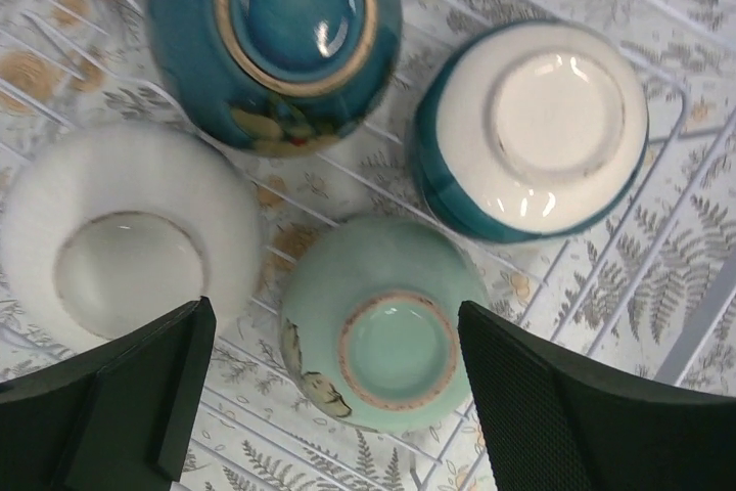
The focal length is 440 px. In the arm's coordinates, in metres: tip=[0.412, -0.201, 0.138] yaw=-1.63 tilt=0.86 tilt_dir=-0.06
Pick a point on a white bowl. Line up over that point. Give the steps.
White bowl: at (131, 230)
Where the gripper would land: (335, 290)
Gap right in the picture ≈ -0.075 m
Gap up in the picture ≈ 0.027 m
Picture right, in the arm's axes = (cos(yaw), sin(yaw)) = (cos(-1.63), sin(-1.63)) = (-0.059, -0.998)
Picture up, in the arm's axes = (-sin(yaw), cos(yaw)) = (0.998, -0.059)
Move = gap right * picture right + gap up * picture up = -0.075 * (-0.059, -0.998) + 0.027 * (0.998, -0.059) = (0.031, 0.073) m
Target = tip + move = (0.412, -0.201) + (0.031, 0.073) = (0.443, -0.128) m
Length of the move = sqrt(0.031^2 + 0.073^2) = 0.079 m
Lined up before the move (within 0.02 m)? 0.079 >= 0.02, so no
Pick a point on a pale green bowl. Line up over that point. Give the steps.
Pale green bowl: at (383, 280)
Where the gripper would land: (335, 290)
Gap right in the picture ≈ 0.022 m
Gap up in the picture ≈ 0.005 m
Picture right, in the arm's axes = (cos(yaw), sin(yaw)) = (cos(-1.63), sin(-1.63)) = (-0.059, -0.998)
Picture up, in the arm's axes = (-sin(yaw), cos(yaw)) = (0.998, -0.059)
Move = gap right * picture right + gap up * picture up = 0.022 * (-0.059, -0.998) + 0.005 * (0.998, -0.059) = (0.004, -0.022) m
Target = tip + move = (0.412, -0.201) + (0.004, -0.022) = (0.416, -0.223) m
Length of the move = sqrt(0.004^2 + (-0.022)^2) = 0.022 m
Lined up before the move (within 0.02 m)? 0.022 >= 0.02, so no
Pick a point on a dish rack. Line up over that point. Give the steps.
Dish rack: at (29, 69)
Where the gripper would land: (335, 290)
Gap right in the picture ≈ -0.197 m
Gap up in the picture ≈ 0.134 m
Picture right, in the arm's axes = (cos(yaw), sin(yaw)) = (cos(-1.63), sin(-1.63)) = (-0.059, -0.998)
Picture up, in the arm's axes = (-sin(yaw), cos(yaw)) = (0.998, -0.059)
Move = gap right * picture right + gap up * picture up = -0.197 * (-0.059, -0.998) + 0.134 * (0.998, -0.059) = (0.145, 0.189) m
Target = tip + move = (0.412, -0.201) + (0.145, 0.189) = (0.557, -0.012) m
Length of the move = sqrt(0.145^2 + 0.189^2) = 0.238 m
Lined up before the move (within 0.02 m)? 0.238 >= 0.02, so no
